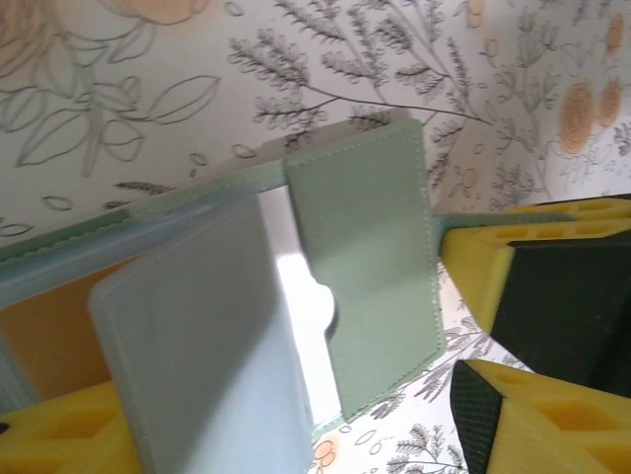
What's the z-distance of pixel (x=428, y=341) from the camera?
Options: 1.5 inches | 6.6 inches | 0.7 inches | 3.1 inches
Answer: 6.6 inches
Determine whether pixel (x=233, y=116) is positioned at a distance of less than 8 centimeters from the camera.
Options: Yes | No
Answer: No
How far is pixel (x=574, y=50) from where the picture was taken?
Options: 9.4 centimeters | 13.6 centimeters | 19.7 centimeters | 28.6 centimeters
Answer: 19.7 centimeters
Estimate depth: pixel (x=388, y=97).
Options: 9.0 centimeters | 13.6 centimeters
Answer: 13.6 centimeters
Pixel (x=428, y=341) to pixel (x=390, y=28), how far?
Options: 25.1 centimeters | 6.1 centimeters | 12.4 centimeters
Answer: 12.4 centimeters
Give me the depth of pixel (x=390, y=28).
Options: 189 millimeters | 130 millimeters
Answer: 130 millimeters
